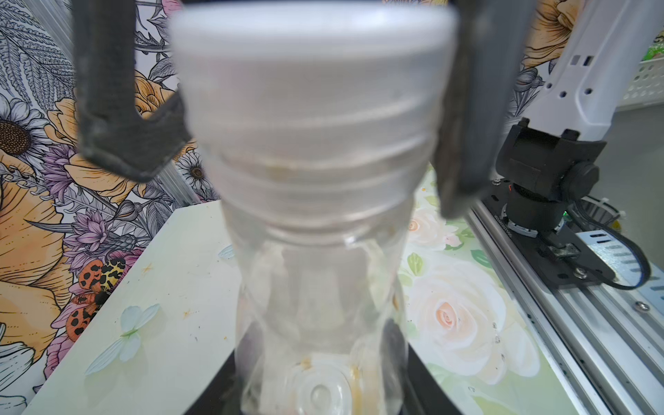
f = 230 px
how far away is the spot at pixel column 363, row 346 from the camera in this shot Relative to the camera, the spot at pixel column 363, row 346 sits at a depth of 5.7 cm.
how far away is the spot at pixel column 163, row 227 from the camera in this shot Relative to the camera, the spot at pixel column 163, row 227 sits at a depth of 63.0 cm.
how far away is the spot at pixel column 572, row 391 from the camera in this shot Relative to the camera, the spot at pixel column 572, row 391 sits at a depth of 22.4 cm.
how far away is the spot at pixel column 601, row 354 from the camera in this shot Relative to the camera, the spot at pixel column 601, row 354 sits at a depth of 23.8 cm.
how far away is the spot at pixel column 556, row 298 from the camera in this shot Relative to the camera, the spot at pixel column 556, row 298 sits at a depth of 28.3 cm.
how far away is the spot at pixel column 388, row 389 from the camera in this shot Relative to the camera, the spot at pixel column 388, row 389 sits at a depth of 6.4 cm.
